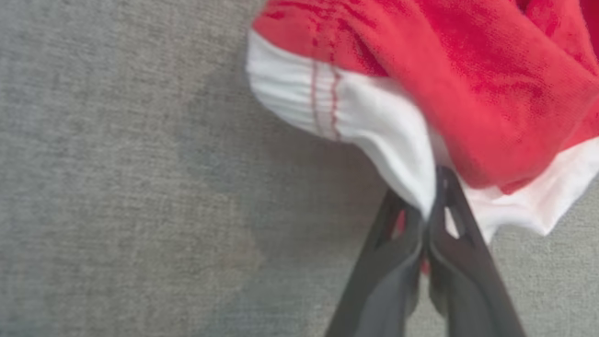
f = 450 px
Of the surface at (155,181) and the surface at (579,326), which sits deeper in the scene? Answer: the surface at (579,326)
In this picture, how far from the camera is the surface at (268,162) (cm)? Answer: 13.6 centimetres
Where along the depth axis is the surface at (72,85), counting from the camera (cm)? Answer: 12.1 centimetres
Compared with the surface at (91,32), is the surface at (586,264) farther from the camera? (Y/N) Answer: Y
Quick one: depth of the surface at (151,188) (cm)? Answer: 12.4 centimetres
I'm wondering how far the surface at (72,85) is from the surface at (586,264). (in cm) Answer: 20.6 centimetres
